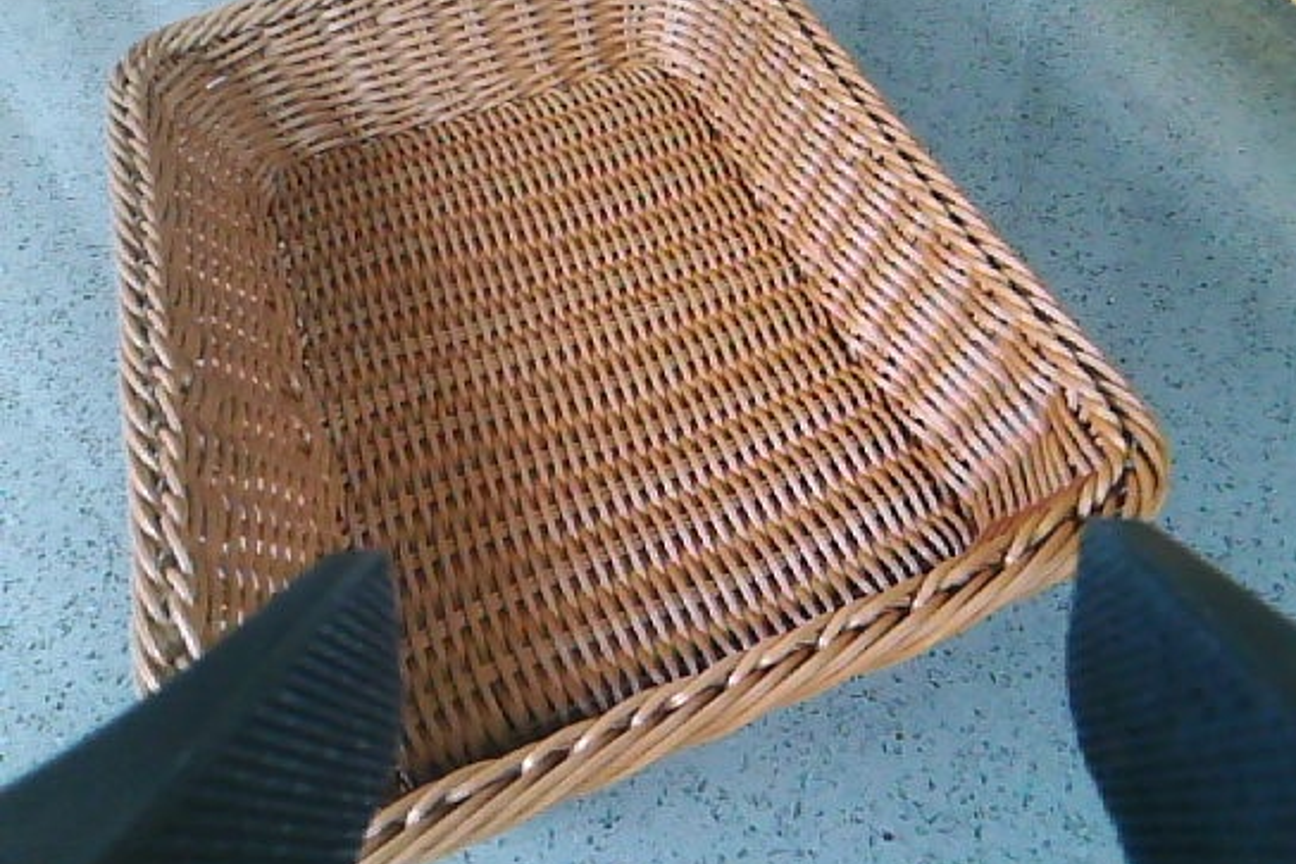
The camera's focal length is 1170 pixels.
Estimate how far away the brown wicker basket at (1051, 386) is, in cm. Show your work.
Actual size ≈ 24.1 cm
Edge pixels: (133, 514), (942, 169)
Size in the image = sqrt((942 - 133)^2 + (514 - 169)^2) = 879 px
Distance = focal length * actual size / size in the image = 1170 * 24.1 / 879 = 32.1 cm
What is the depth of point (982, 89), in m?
0.500
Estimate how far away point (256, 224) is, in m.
0.431
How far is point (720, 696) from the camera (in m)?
0.248
